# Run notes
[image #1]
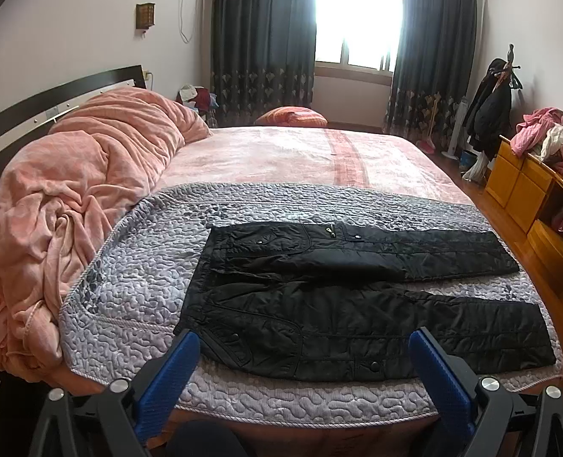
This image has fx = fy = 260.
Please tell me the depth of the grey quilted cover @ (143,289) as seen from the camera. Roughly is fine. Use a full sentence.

The camera is separated from the grey quilted cover @ (143,289) by 55 cm.

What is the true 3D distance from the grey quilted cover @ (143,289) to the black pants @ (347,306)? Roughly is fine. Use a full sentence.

The distance separating the grey quilted cover @ (143,289) and the black pants @ (347,306) is roughly 47 cm.

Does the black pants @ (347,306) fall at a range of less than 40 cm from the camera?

No.

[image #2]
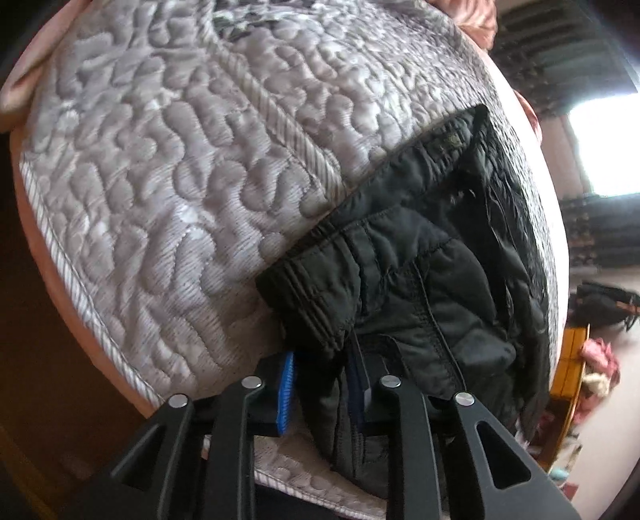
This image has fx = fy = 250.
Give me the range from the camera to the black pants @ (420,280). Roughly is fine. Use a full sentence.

The image puts the black pants @ (420,280) at a depth of 14 cm.

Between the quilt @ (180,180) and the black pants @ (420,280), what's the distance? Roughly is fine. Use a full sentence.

Going straight from the quilt @ (180,180) to the black pants @ (420,280) covers 15 cm.

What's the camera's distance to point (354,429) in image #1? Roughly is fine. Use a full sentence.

From the lens, point (354,429) in image #1 is about 34 cm away.

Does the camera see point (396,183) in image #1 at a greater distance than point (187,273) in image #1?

Yes.

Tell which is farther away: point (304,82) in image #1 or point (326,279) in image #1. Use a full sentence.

Between point (304,82) in image #1 and point (326,279) in image #1, the greater distance from the camera belongs to point (304,82) in image #1.

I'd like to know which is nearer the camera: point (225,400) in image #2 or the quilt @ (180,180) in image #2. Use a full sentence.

Looking at point (225,400) in image #2 and the quilt @ (180,180) in image #2, the camera sits closer to point (225,400) in image #2.

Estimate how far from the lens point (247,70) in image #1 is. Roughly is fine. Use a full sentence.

The z-distance from the camera to point (247,70) in image #1 is 284 cm.

